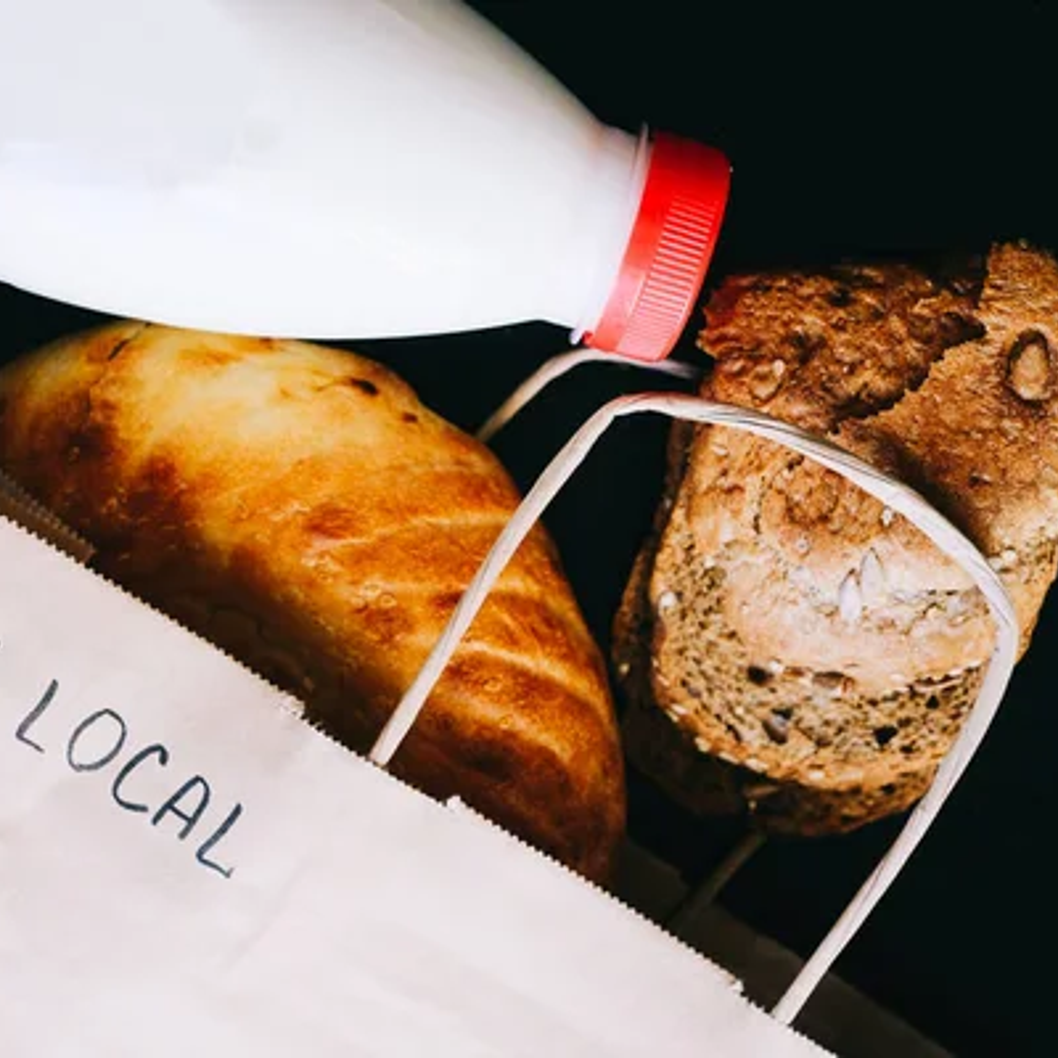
[INFO] spatial distance the dark rye bread at column 821, row 567 to the bag handle at column 831, row 464 (inches): 1.8
[INFO] the bottle neck len (inches): 1.4
[INFO] the dark rye bread at column 821, row 567 width (inches): 3.0
[INFO] width of the bag handle at column 831, row 464 in scene (inches): 3.7
